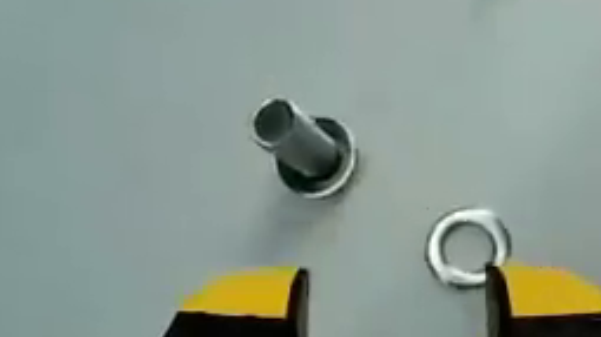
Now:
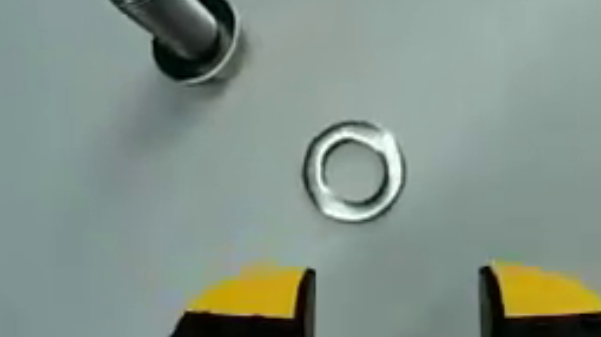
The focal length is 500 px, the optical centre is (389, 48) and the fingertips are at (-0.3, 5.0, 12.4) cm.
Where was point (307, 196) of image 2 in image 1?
[429, 271]
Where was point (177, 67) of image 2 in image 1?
[303, 183]
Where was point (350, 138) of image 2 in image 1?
[463, 221]
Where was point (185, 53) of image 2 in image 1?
[310, 172]
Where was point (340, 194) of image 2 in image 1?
[458, 266]
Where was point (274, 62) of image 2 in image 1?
[388, 168]
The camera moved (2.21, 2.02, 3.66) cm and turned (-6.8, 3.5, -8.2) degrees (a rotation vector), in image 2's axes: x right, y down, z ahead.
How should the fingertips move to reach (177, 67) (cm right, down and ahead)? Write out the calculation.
Match in image 1: (303, 183)
Lens distortion: too large to triangulate
Depth ≈ 16.5 cm
Right of the camera ≈ -7.5 cm
Down from the camera ≈ 0.6 cm
Offset = (right, down, depth) − fingertips = (-7.5, 0.6, 16.5) − (-0.3, 5.0, 12.4) = (-7.2, -4.4, 4.1) cm
Would closing now pinch that exact spot? no
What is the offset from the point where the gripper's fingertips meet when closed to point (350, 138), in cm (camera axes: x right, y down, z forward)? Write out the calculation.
Match in image 1: (463, 221)
Lens distortion: small
Corrected for the turn = (463, 221) rotated by (6.8, -3.5, 8.2) degrees = (410, 162)
Shift in x = 410 − 350 = 60 px
Pixels from centre = 410 − 389 = 21 px
Depth = (focal length × move right − pixels from centre × move ahead) / shift = (500 × 2.21 − 21 × 3.66) / 60 = (1105 − 76.86) / 60 = 1028.14 / 60 = 17.1 cm
Right of the camera = (x − centre x) × depth / focal length = (350 − 389) × 17.1 / 500 = -1.3 cm
Down from the camera = (y − centre y) × depth / focal length = (138 − 48) × 17.1 / 500 = 3.1 cm
Offset = (right, down, depth) − fingertips = (-1.3, 3.1, 17.1) − (-0.3, 5.0, 12.4) = (-1.0, -1.9, 4.7) cm
Would closing now pinch that exact spot? no
